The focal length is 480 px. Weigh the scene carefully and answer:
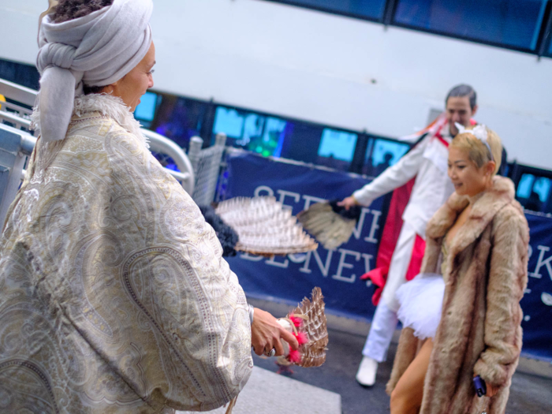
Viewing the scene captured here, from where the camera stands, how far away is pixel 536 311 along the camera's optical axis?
14.4ft

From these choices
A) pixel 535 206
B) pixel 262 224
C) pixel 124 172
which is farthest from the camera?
pixel 535 206

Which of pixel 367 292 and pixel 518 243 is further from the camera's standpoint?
pixel 367 292

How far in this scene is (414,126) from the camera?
6031 mm

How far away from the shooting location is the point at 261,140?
6.35m

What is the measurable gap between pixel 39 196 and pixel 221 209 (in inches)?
48.4

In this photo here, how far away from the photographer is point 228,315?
3.56 feet

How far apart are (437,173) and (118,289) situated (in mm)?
2939

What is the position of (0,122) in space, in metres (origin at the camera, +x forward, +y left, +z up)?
(2.01, 1.17, 0.36)

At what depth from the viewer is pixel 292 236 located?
74.0 inches

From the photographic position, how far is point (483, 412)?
90.4 inches

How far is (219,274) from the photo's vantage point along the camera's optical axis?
1099 mm

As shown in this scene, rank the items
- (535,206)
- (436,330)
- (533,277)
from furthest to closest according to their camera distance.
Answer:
(535,206), (533,277), (436,330)

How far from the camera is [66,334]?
0.99m

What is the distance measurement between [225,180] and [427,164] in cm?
198

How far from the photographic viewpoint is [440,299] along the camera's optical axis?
102 inches

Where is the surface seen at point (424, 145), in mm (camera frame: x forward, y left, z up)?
(3691, -1155, 478)

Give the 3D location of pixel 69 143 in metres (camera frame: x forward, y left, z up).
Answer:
(1.05, 0.46, 0.14)

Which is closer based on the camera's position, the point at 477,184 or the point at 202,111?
the point at 477,184

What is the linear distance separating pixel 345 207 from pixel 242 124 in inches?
116

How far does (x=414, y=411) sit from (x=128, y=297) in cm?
214

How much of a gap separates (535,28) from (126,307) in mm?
6718

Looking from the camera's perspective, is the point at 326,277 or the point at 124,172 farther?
the point at 326,277
